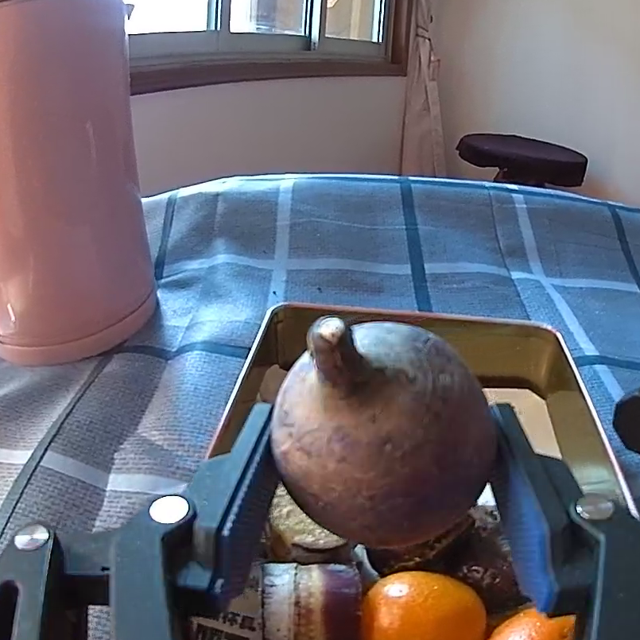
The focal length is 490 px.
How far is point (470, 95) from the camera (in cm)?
243.1
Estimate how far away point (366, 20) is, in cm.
203.9
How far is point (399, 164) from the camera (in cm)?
247.0
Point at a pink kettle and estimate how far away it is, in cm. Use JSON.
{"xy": [53, 261], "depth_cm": 23.7}
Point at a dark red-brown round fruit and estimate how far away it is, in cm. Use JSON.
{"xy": [385, 437], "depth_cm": 8.5}
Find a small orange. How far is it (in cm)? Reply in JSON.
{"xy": [420, 621], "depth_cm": 11.7}
